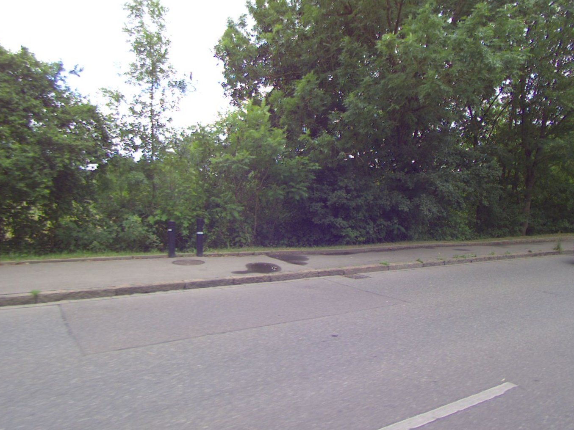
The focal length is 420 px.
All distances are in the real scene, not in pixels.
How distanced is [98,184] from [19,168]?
2314 millimetres

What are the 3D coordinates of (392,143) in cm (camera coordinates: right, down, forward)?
(436, -287, 1770)

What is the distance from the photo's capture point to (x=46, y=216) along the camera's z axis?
9.55 metres

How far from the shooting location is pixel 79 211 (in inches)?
395

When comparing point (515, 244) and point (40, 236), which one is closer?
point (40, 236)

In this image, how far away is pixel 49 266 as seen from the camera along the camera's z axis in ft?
24.2

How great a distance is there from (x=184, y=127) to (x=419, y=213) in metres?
9.24

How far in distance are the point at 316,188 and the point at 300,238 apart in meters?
1.70

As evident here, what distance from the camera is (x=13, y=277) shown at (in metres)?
6.46

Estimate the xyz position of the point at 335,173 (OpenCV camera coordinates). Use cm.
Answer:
(159, -133, 1398)

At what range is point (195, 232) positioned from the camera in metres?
9.87

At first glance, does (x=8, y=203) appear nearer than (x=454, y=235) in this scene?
Yes

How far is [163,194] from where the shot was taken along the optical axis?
1081cm

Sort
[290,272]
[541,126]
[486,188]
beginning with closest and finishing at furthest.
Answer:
[290,272] → [486,188] → [541,126]

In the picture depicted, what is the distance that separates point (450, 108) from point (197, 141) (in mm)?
7991

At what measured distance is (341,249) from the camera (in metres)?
12.4

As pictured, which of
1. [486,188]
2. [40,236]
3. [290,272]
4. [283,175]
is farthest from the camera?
[486,188]

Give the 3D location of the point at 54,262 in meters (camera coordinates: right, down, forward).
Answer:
(-4.44, 0.88, 7.69)

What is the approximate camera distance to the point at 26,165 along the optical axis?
26.6 ft

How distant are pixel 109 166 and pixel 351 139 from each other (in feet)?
27.6

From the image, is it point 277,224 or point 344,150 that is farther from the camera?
point 277,224

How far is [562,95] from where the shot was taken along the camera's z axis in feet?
58.4

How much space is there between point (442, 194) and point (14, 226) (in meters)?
14.9
